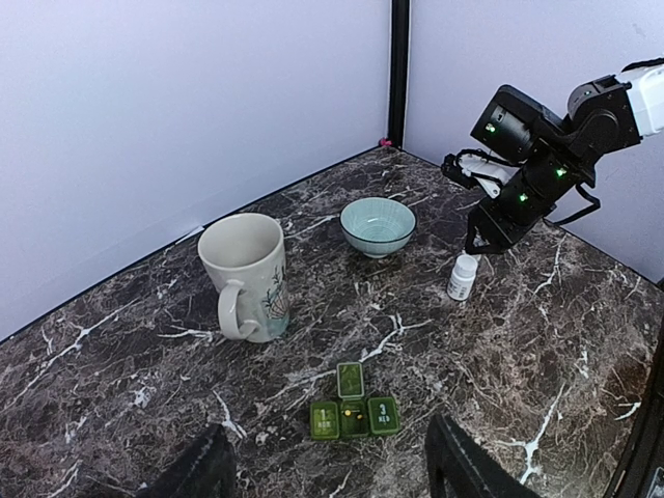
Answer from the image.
is the claw on the right of the dark green pill box near (354, 410)? Answer yes or no. Answer: no
With respect to the cream mug, is the dark green pill box near (354, 410) on the right or the left as seen in the photo? Answer: right
Vertical direction only, in the image: which way is the dark green pill box near (354, 410) from the cream mug, up or down? Answer: down
